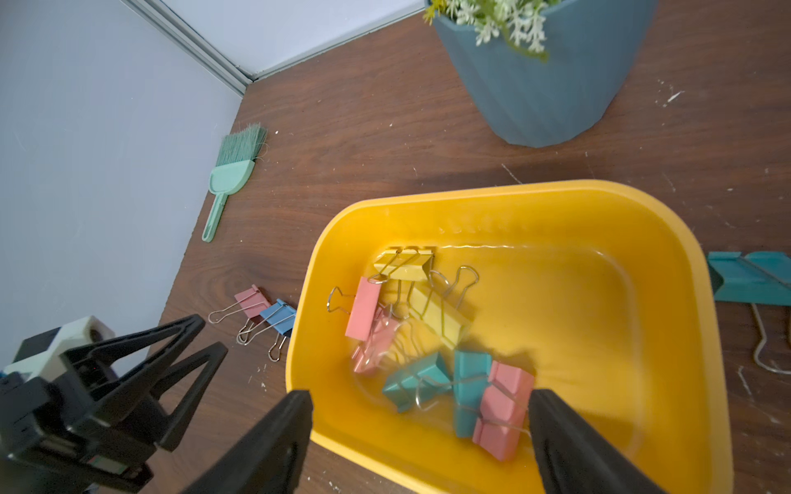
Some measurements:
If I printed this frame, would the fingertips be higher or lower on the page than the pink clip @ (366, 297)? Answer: In the frame, the fingertips appear lower than the pink clip @ (366, 297).
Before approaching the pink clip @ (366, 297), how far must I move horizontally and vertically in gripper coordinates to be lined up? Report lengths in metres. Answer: Go 0.040m to the left and 0.063m down.
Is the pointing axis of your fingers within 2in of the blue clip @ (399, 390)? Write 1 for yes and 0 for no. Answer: 0
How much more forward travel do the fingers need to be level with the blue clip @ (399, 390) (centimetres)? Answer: The blue clip @ (399, 390) is 8.6cm ahead.
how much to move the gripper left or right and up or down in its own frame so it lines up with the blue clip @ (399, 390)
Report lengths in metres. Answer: Move 0.008m to the left and 0.101m down.
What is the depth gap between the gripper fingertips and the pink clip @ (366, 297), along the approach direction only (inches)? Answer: About 5.8in along the axis.
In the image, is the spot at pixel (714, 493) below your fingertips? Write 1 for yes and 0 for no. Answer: 1.
